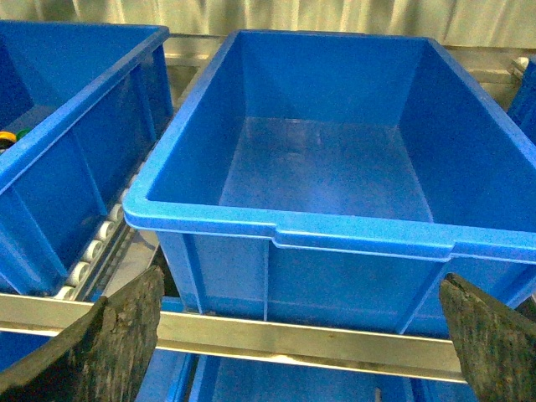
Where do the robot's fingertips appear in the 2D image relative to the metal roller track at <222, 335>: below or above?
Above
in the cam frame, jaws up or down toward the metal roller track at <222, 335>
Down
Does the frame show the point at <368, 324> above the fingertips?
No
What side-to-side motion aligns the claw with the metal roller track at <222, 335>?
Left by 0.06m
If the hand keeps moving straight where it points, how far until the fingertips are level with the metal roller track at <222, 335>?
0.15m
